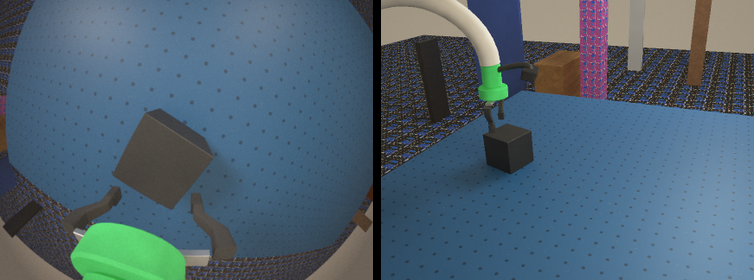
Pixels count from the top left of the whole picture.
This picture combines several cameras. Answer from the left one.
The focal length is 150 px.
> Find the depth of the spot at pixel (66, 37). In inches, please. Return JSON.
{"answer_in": 7.9}
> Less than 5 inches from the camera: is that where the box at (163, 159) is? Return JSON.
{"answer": false}
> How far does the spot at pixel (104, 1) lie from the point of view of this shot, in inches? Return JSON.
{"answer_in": 7.2}
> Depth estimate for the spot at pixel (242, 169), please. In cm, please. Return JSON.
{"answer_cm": 27.2}
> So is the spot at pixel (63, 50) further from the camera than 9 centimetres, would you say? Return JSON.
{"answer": true}
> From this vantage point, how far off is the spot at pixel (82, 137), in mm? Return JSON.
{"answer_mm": 256}
